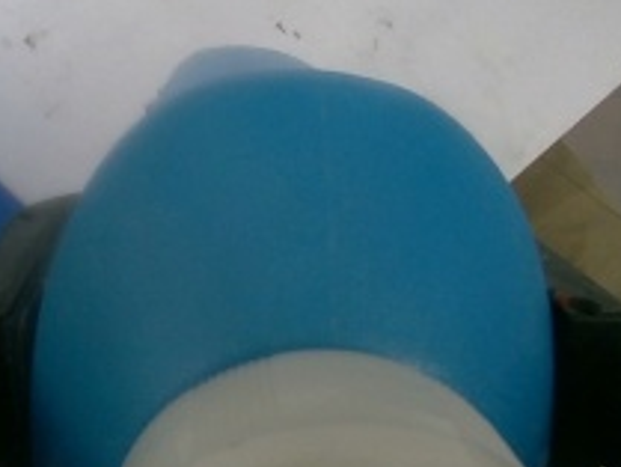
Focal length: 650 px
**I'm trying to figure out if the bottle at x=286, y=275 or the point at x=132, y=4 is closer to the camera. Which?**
The bottle at x=286, y=275 is nearer.

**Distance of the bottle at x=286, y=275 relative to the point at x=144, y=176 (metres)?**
Roughly 0.021 metres in a straight line.

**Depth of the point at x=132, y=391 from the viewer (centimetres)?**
It's about 6.8 centimetres away.

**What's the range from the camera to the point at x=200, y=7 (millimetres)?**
Maybe 355 millimetres.

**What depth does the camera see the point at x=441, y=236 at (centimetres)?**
Its depth is about 7.9 centimetres.

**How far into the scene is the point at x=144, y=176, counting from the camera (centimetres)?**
Roughly 7.6 centimetres.

